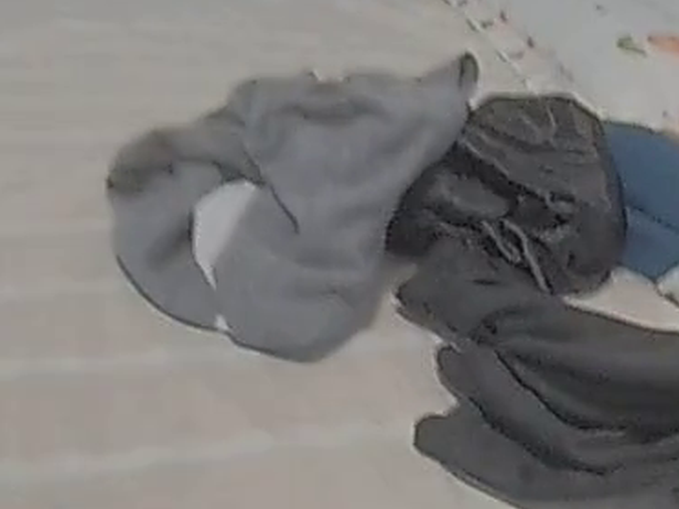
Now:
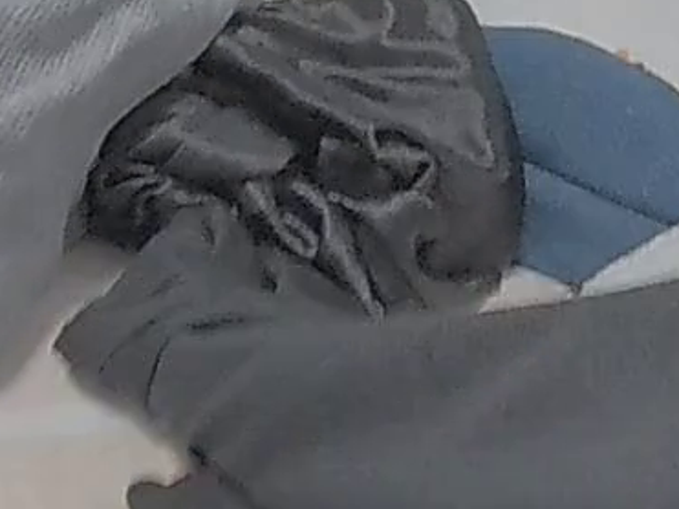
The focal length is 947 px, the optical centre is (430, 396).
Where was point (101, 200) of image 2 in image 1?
[400, 224]
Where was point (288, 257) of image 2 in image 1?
[505, 261]
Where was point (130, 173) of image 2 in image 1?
[418, 212]
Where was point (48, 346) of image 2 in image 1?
[389, 301]
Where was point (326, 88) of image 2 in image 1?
[521, 169]
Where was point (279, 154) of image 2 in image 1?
[498, 206]
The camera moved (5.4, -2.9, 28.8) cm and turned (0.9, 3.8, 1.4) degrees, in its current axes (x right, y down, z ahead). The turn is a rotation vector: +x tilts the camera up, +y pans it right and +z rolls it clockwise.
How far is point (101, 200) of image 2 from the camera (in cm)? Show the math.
Match in image 1: (400, 224)
Lens distortion: too large to triangulate
Depth ~ 32.3 cm
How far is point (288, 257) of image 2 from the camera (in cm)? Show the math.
Match in image 1: (505, 261)
Lens distortion: small
Without the rotation = (505, 261) rotated by (-0.9, -3.8, -1.4) degrees = (439, 276)
Shift in x = 439 - 288 = 151 px
Pixels from centre = 439 - 430 = 9 px
Depth = (focal length * move right - pixels from centre * move ahead) / shift = (947 * 5.4 - 9 * 28.8) / 151 = (5113.8 - 259.2) / 151 = 4854.6 / 151 = 32.1 cm
